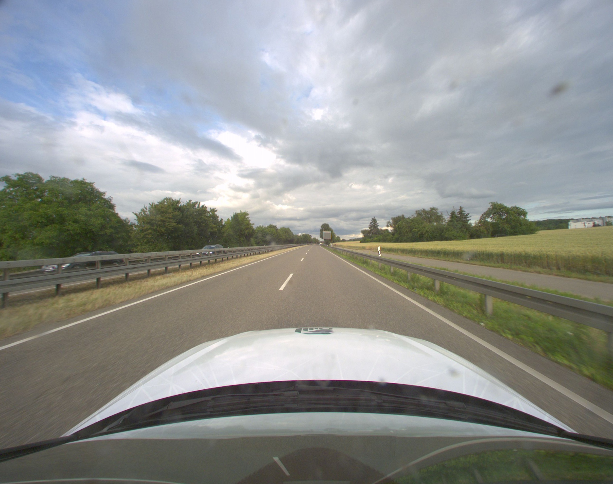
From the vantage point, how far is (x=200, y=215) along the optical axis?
41.5m

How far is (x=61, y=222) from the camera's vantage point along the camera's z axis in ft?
79.2

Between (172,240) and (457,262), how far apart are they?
35.1m

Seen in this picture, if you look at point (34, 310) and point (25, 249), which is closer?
point (34, 310)

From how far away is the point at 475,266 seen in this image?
51.1 feet

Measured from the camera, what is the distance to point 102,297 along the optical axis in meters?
6.59

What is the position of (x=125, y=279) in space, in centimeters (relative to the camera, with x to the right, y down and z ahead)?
(-861, 179, 1065)

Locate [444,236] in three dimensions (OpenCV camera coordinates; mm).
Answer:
(37400, -1207, 63893)

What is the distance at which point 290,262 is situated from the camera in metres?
18.6

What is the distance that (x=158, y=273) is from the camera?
1294 centimetres

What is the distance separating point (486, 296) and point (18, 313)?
10298 millimetres

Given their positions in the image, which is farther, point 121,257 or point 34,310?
point 121,257

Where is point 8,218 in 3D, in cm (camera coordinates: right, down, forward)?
(-2863, -211, 2174)

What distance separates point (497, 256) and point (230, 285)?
1737 cm

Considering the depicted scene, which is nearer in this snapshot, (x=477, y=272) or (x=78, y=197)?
(x=477, y=272)

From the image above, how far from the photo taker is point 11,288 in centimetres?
605

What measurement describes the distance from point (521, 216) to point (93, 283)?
9046cm

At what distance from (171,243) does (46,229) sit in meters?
12.9

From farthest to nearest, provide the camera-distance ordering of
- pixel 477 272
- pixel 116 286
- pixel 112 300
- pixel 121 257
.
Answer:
pixel 477 272 → pixel 121 257 → pixel 116 286 → pixel 112 300

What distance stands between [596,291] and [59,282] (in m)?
17.5

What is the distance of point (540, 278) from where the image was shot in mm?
10313

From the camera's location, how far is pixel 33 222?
851 inches

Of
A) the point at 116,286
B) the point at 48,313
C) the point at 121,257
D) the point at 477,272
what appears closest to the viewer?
the point at 48,313
